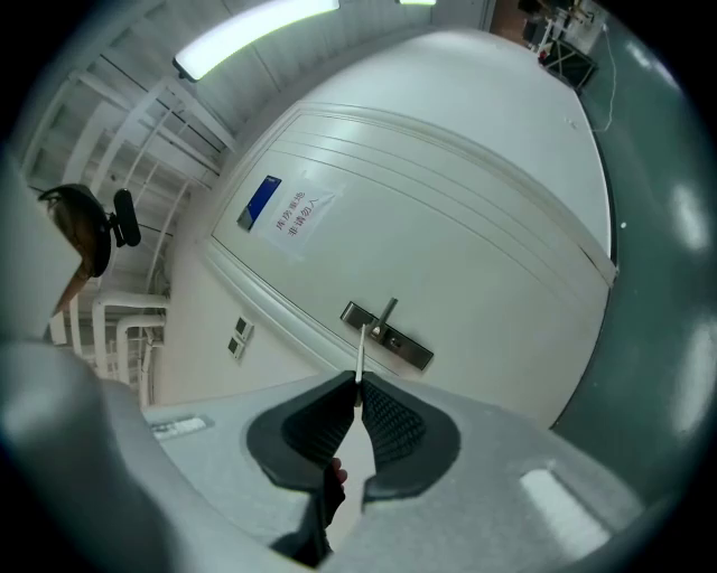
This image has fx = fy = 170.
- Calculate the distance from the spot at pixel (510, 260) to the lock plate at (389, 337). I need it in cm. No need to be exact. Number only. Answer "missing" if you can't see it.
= 51
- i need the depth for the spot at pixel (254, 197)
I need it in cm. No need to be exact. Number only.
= 69
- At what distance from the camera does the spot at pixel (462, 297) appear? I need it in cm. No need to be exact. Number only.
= 51
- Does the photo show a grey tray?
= No
